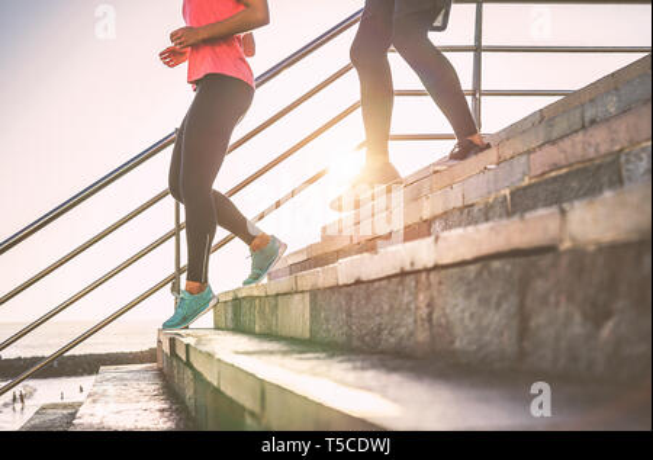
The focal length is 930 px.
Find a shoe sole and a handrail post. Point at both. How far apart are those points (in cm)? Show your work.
Shoe sole: pixel (198, 317), depth: about 337.7 cm
Handrail post: pixel (177, 251), depth: about 425.2 cm
Difference in the image plane: about 30.4 cm
Depth difference = 425.2 - 337.7 = 87.5 cm
Distance = sqrt(difference in the image plane^2 + depth difference^2) = sqrt(30.4^2 + 87.5^2) = 92.6 cm
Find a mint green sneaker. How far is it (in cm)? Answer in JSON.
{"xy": [190, 308], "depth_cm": 334.1}
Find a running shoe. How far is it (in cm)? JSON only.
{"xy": [366, 185], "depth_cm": 372.2}
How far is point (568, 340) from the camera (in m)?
2.025
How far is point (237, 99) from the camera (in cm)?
322.2
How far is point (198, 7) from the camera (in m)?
3.309
